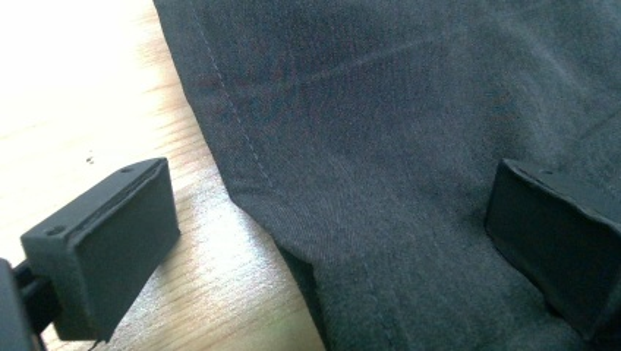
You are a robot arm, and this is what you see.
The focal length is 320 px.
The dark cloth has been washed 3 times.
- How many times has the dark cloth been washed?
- 3 times
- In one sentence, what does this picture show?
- It shows a gripper's two black fingers above a dark stitched cloth lying on a light wooden surface.
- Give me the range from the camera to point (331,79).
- 0.101m
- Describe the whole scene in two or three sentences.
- A dark, nearly black piece of cloth with a stitched hem lies on a light wooden surface. Two black gripper fingers reach in from the left and right, the right one over the cloth and the left one over the bare wood. Bright light washes out the upper left of the surface.
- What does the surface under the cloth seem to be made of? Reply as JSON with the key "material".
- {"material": "wood"}
